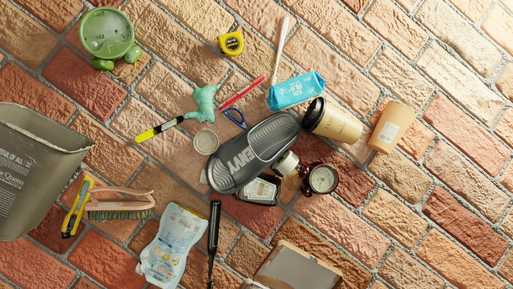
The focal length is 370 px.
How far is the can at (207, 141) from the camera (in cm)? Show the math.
Opposite edges: (192, 142), (219, 142)
Physical size parallel to the image plane ≈ 5.8 cm
Apparent size = 219 - 192 = 27 px
Distance = focal length · physical size / apparent size = 370 · 5.8 / 27 = 79.5 cm
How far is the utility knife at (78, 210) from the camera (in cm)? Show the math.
Opposite edges: (88, 176), (65, 238)
Physical size parallel to the image plane ≈ 15.2 cm
Apparent size = √((88 - 65)² + (238 - 176)²) = 66 px
Distance = focal length · physical size / apparent size = 370 · 15.2 / 66 = 85.2 cm
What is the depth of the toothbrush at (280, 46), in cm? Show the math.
Opposite edges: (287, 15), (272, 85)
Physical size parallel to the image plane ≈ 17.8 cm
Apparent size = √((287 - 272)² + (85 - 15)²) = 72 px
Distance = focal length · physical size / apparent size = 370 · 17.8 / 72 = 91.5 cm
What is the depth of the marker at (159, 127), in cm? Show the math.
Opposite edges: (135, 141), (183, 117)
Physical size parallel to the image plane ≈ 12.7 cm
Apparent size = √((183 - 135)² + (141 - 117)²) = 54 px
Distance = focal length · physical size / apparent size = 370 · 12.7 / 54 = 87.0 cm
